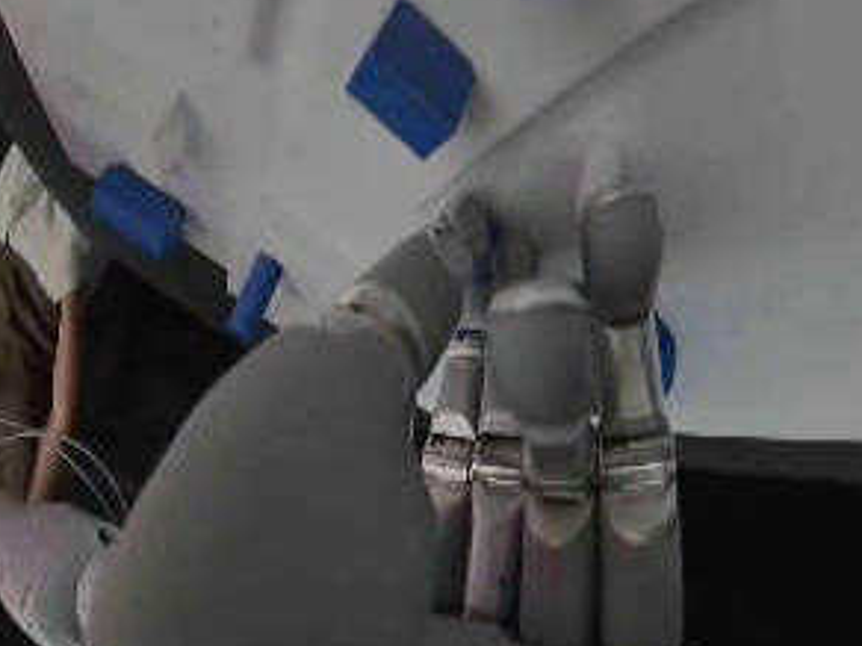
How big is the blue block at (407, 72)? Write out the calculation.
Actual size ≈ 2.0 cm
Edges: (372, 41), (460, 120)
Size in the image = √((460 - 372)² + (120 - 41)²) = 118 px
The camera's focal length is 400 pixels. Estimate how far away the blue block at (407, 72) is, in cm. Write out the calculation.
Depth = focal length × actual size / size in the image = 400 × 2.0 / 118 = 6.8 cm
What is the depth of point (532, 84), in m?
0.07
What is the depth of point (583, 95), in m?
0.07
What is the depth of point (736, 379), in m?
0.11
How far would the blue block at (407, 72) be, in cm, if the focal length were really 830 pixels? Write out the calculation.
Depth = focal length × actual size / size in the image = 830 × 2.0 / 118 = 14.1 cm
